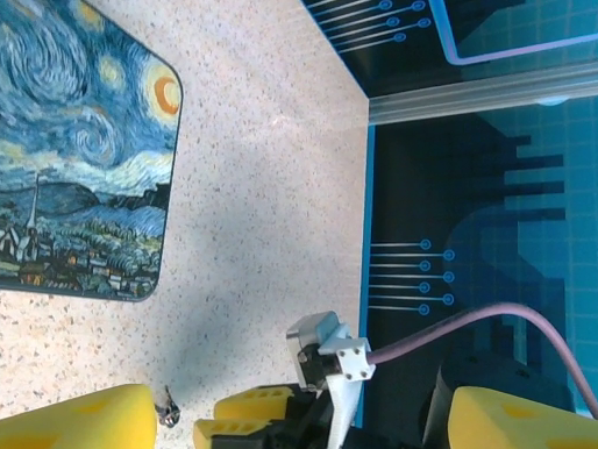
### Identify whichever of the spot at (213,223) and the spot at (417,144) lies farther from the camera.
spot at (417,144)

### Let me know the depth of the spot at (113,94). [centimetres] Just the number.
21.3

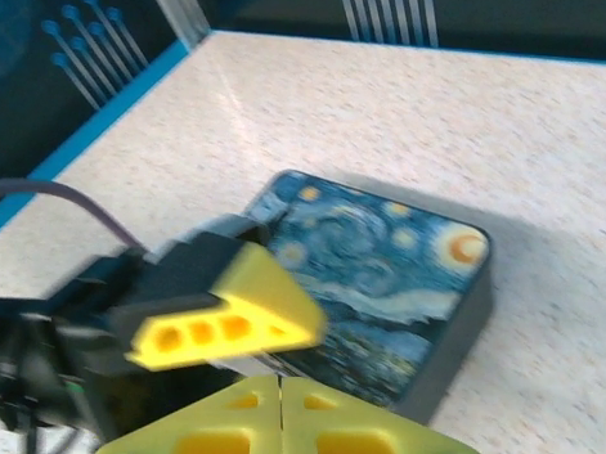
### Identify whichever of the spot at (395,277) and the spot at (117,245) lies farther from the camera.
spot at (117,245)

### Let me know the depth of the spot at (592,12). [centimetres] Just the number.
46.3

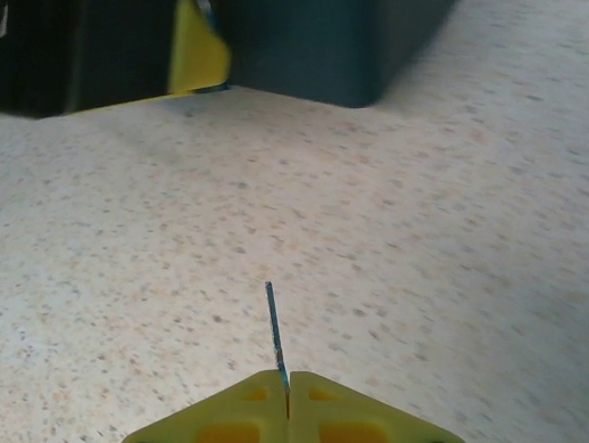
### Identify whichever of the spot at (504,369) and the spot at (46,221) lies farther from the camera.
spot at (46,221)

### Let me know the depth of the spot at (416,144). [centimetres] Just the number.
22.3

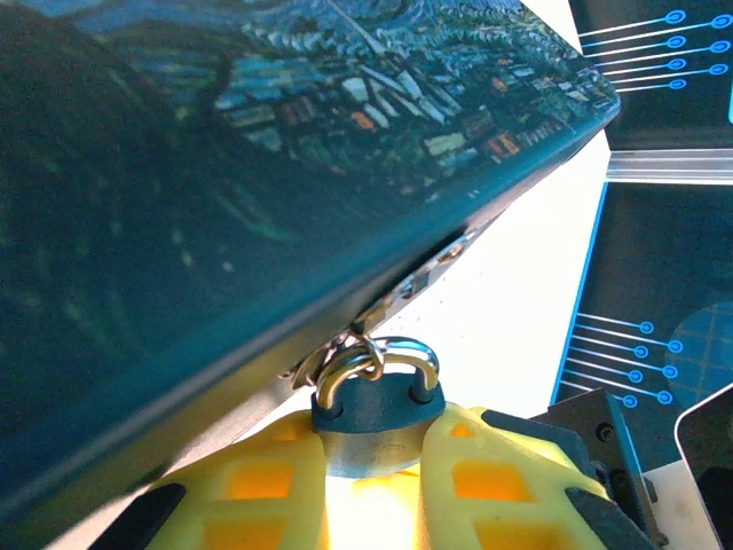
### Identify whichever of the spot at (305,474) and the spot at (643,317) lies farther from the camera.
spot at (643,317)

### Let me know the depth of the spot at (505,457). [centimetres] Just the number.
7.0

